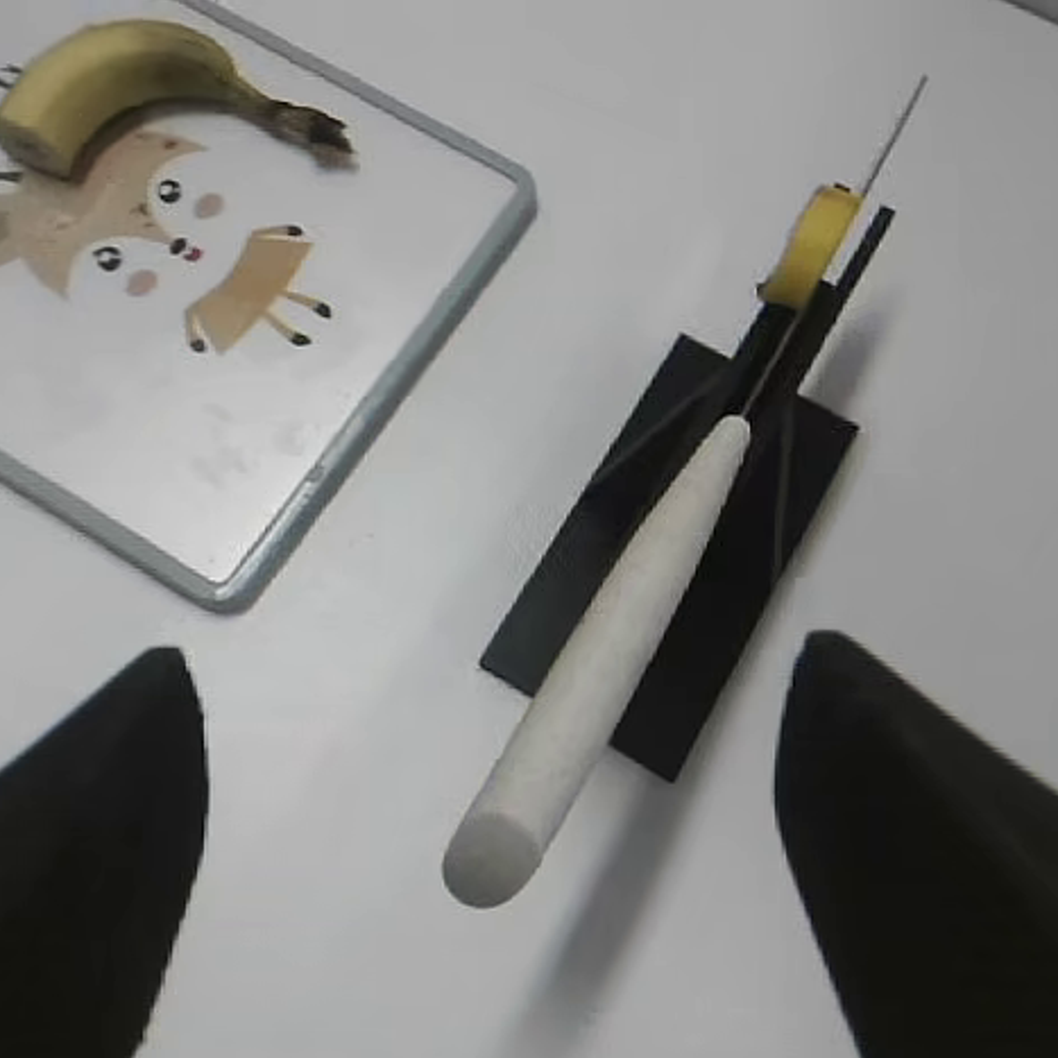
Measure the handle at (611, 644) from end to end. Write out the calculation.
Actual size ≈ 13.2 cm
Opposite edges: (465, 905), (737, 421)
Size in the image = √((737 - 465)² + (905 - 421)²) = 555 px
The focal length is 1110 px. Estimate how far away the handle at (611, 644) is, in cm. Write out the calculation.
Distance from the camera = focal length · actual size / size in the image = 1110 · 13.2 / 555 = 26.4 cm
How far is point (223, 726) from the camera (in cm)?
38.0
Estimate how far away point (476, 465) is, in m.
0.42
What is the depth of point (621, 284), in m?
0.45
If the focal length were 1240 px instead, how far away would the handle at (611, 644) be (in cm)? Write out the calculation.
Distance from the camera = focal length · actual size / size in the image = 1240 · 13.2 / 555 = 29.5 cm
